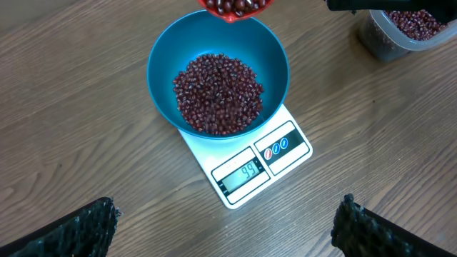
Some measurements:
**Question:** Determine the vertical component, in the gripper camera image, of the blue bowl at (201,35)'s offset from the gripper's pointing line.
A. down: 4.8cm
B. up: 4.8cm
**Answer:** B. up: 4.8cm

**Question:** Please say distance from gripper finger tip until the scale display at (248,171).
A. 23.7cm
B. 38.2cm
C. 99.7cm
D. 61.7cm
**Answer:** A. 23.7cm

**Question:** How far ahead, along the approach direction, is the blue bowl at (201,35) from the gripper fingers?
A. 16.7cm
B. 44.2cm
C. 27.1cm
D. 10.2cm
**Answer:** C. 27.1cm

**Question:** Is the blue bowl at (201,35) on the left or right of the gripper as seen in the photo?
A. left
B. right
**Answer:** A. left

